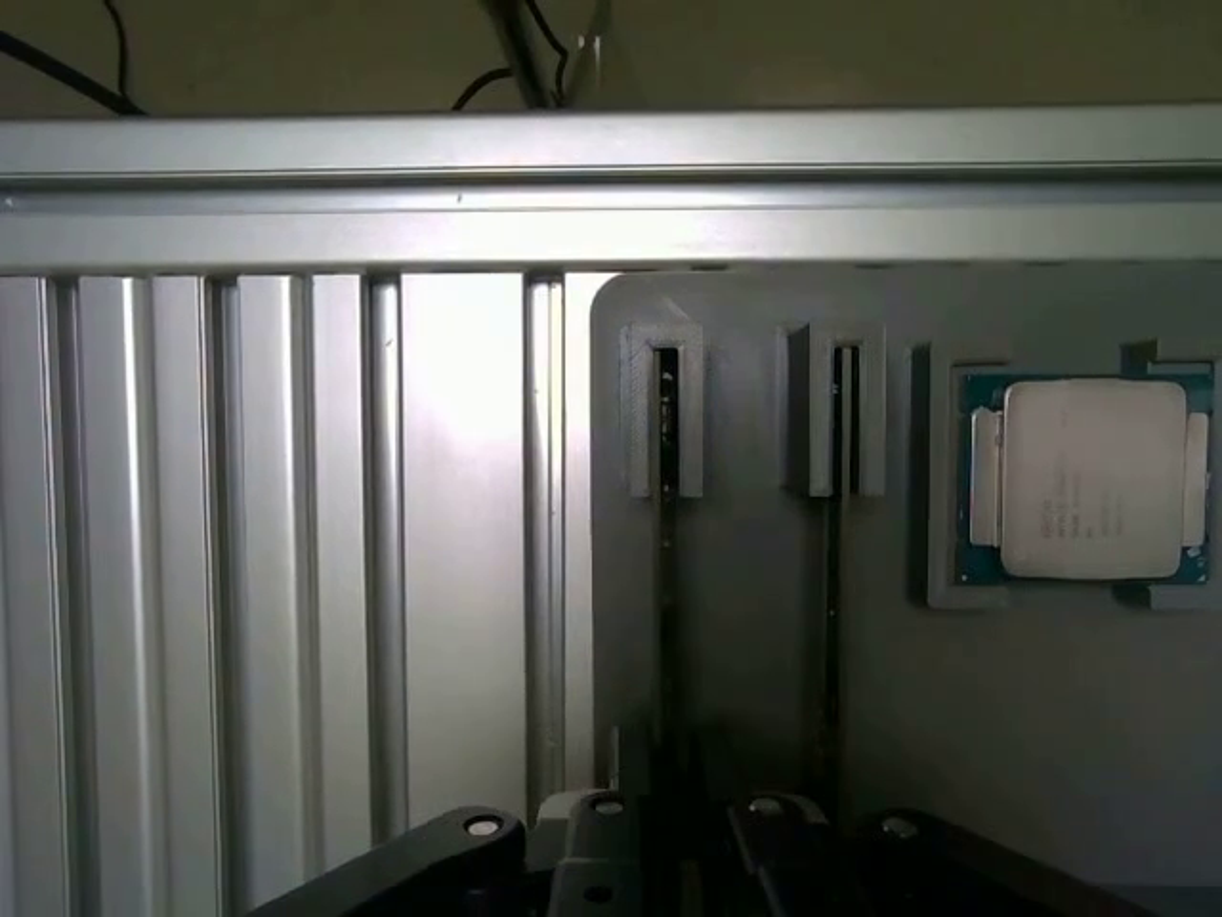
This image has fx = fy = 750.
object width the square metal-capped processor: 1.5 inches
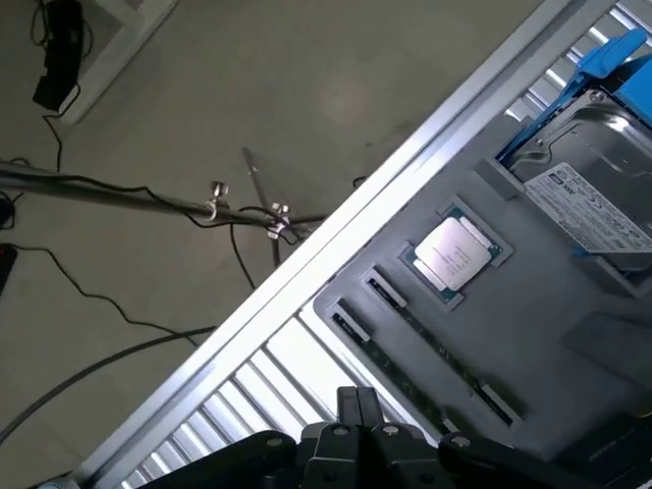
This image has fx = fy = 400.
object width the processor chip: 1.9 inches
